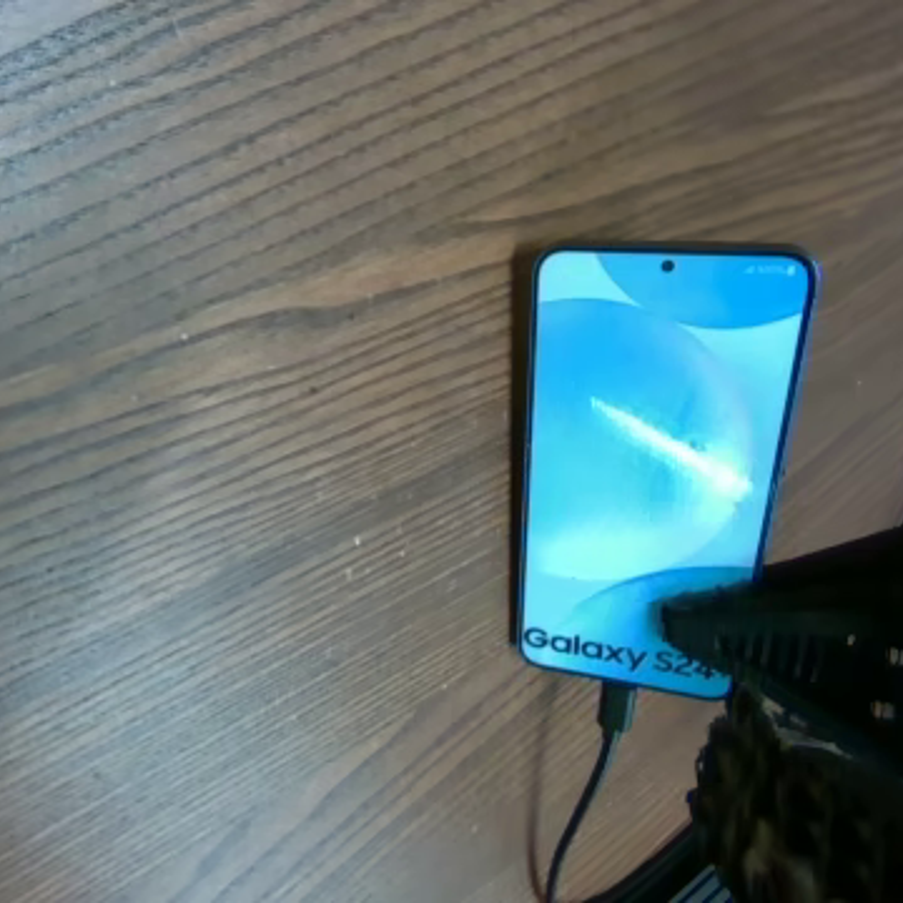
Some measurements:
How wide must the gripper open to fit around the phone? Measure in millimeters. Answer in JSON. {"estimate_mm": 76}
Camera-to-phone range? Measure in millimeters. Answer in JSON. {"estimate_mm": 235}
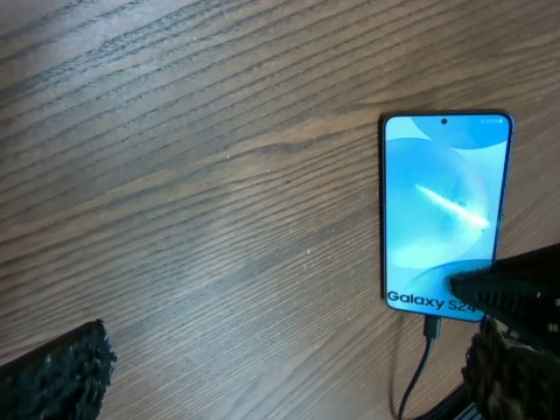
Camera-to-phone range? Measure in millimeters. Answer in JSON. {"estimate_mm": 238}
